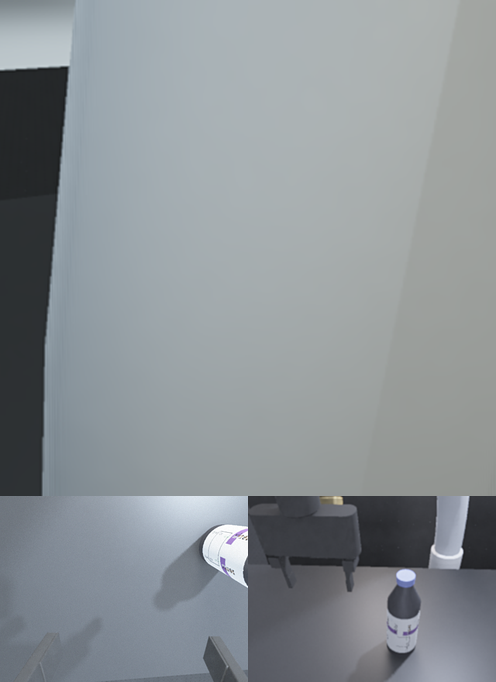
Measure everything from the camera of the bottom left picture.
Operator: Which is closer: point (122,537), point (236,629)?
Robot: point (122,537)
Operator: camera to point (201,601) longer than camera to point (99,523)?
Robot: yes
Operator: the depth at point (94,525) in centimetres? Number only.
Robot: 25.0
Operator: what depth is point (76,651) at
Report lengths in centimetres. Number only.
Robot: 34.0
Operator: Find the distance between point (239,525) and the camera. Report lengths in centimetres. Number only.
Robot: 24.5
Operator: dist point (201,601) to point (239,525) in centimetres? Number only.
Robot: 13.0
Operator: Estimate, in the real 3D scene, the distance from point (94,525) to point (76,651). Report lengths in centimetres. Number only.
Robot: 23.2
